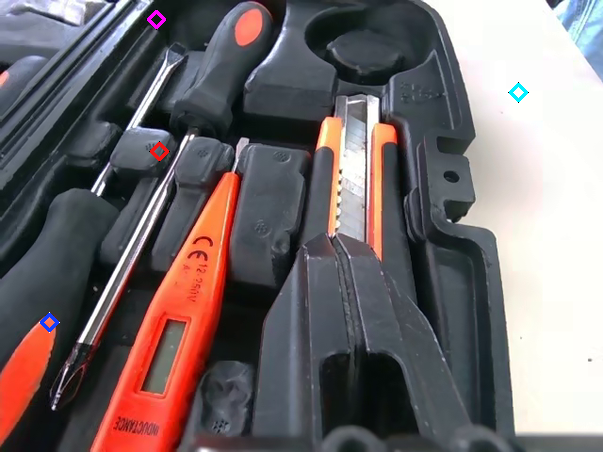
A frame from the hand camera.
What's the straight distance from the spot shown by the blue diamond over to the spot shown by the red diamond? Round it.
6 cm.

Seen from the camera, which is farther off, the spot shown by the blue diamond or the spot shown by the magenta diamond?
The spot shown by the magenta diamond.

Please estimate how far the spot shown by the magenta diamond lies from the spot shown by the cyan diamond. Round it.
18 cm.

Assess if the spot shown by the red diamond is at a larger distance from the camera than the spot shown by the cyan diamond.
No.

